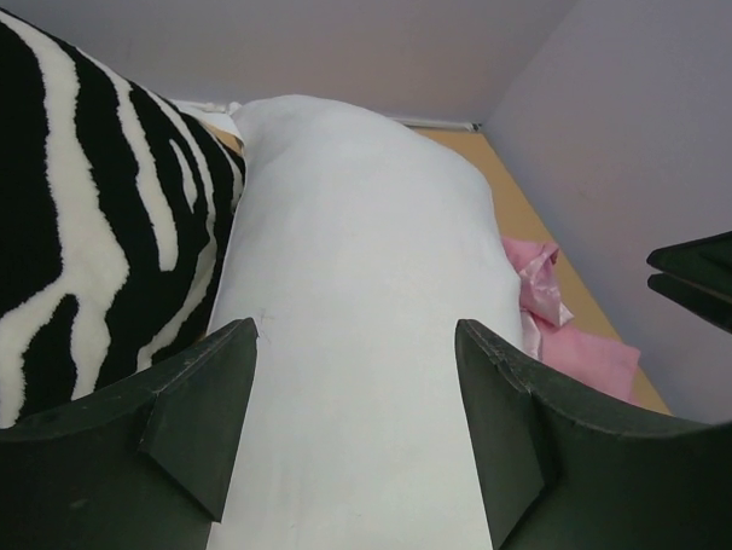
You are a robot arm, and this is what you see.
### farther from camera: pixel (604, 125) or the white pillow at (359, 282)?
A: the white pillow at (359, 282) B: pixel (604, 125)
B

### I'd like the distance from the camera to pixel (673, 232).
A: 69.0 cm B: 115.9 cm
A

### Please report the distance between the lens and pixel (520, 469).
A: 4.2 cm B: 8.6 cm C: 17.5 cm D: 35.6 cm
B

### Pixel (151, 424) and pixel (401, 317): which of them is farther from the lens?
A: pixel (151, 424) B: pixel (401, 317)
B

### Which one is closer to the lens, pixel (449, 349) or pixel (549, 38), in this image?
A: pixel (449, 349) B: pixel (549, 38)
A

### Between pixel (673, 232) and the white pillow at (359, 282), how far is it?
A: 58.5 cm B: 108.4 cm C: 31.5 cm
A

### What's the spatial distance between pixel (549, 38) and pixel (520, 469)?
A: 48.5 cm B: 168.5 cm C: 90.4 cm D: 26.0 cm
C

